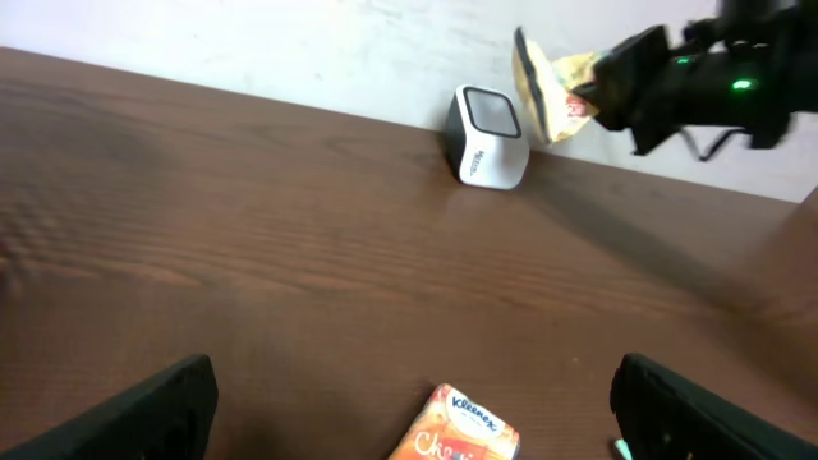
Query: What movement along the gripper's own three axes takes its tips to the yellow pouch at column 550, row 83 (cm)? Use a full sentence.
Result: From the current fingertip position, the yellow pouch at column 550, row 83 is reached by moving 12.9 cm right, 2.6 cm up and 33.8 cm forward.
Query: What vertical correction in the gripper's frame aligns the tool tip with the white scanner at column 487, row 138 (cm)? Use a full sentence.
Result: For the arm to point straight at the white scanner at column 487, row 138, its up/down shift in the gripper's frame is 4.4 cm down.
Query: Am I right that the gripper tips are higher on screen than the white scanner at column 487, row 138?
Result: No.
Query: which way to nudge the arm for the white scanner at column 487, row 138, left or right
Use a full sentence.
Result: The lateral correction needed for the white scanner at column 487, row 138 is to the right.
